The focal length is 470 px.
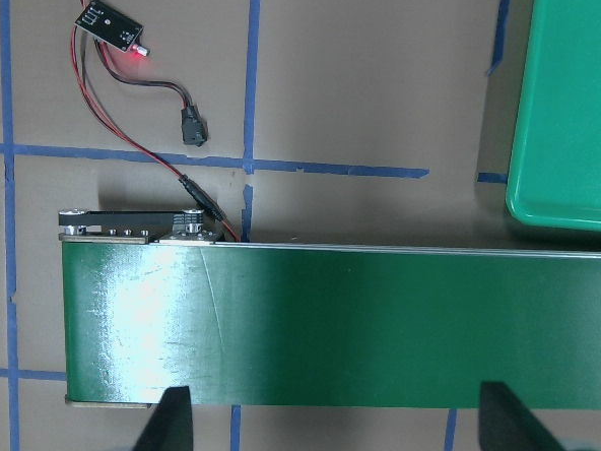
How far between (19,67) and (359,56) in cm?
33.4

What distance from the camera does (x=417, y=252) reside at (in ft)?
1.389

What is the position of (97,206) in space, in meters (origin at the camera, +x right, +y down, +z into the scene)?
(-0.207, -0.019, 0.479)

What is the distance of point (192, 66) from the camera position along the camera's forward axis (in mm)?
463

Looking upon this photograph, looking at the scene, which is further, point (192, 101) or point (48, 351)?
point (48, 351)

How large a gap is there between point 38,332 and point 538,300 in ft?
1.651

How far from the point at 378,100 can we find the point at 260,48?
0.128m

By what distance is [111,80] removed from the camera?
1.514ft

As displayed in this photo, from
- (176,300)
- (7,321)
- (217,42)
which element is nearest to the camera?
(176,300)

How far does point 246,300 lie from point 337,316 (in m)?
0.084

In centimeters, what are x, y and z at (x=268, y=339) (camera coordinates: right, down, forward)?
(-2.9, 10.4, 42.8)

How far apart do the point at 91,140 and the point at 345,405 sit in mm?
358

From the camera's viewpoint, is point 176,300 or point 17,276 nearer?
point 176,300

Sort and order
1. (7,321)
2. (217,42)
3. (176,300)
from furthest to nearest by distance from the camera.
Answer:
(7,321) → (217,42) → (176,300)

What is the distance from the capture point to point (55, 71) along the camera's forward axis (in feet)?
1.503

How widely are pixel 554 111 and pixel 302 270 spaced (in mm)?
308

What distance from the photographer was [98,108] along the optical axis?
46.5 centimetres

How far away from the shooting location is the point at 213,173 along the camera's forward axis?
47.9cm

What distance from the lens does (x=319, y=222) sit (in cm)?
49.1

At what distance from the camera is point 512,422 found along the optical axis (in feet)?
0.403

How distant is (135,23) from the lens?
1.466 feet

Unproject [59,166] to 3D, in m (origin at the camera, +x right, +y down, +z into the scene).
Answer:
(-0.243, -0.060, 0.471)

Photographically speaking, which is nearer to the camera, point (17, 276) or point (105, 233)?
point (105, 233)
